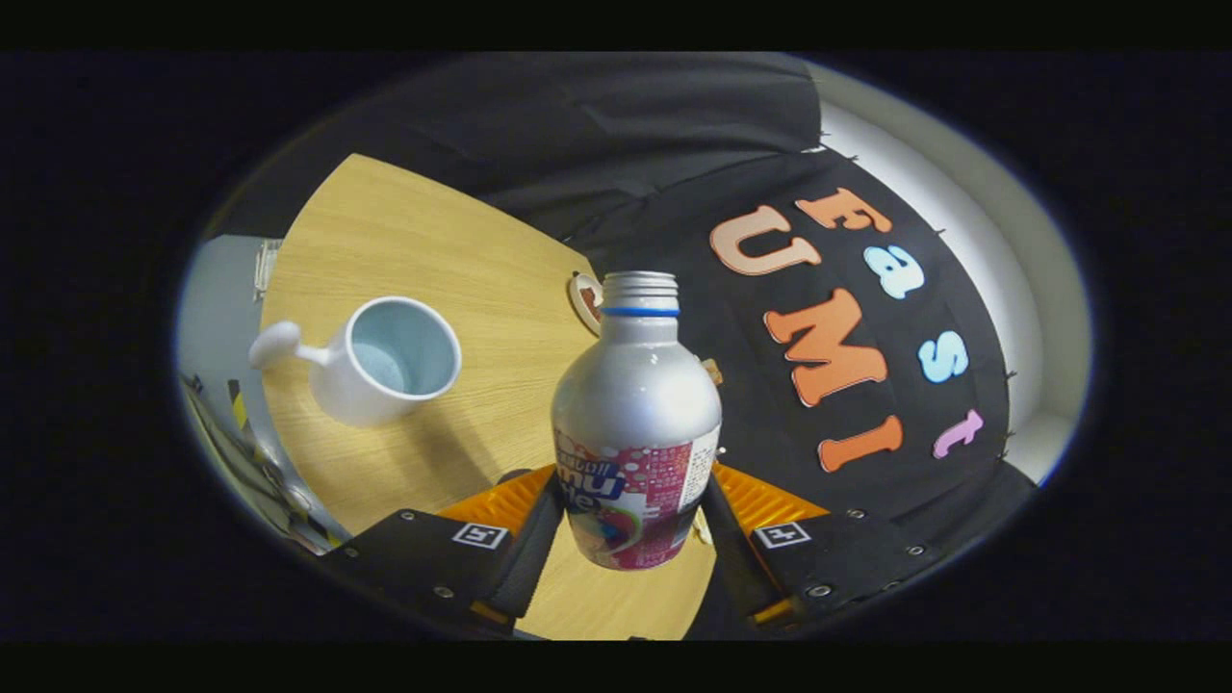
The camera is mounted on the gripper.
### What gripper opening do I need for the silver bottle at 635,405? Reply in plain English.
The real-world width of the silver bottle at 635,405 is close to 6.2 centimeters.

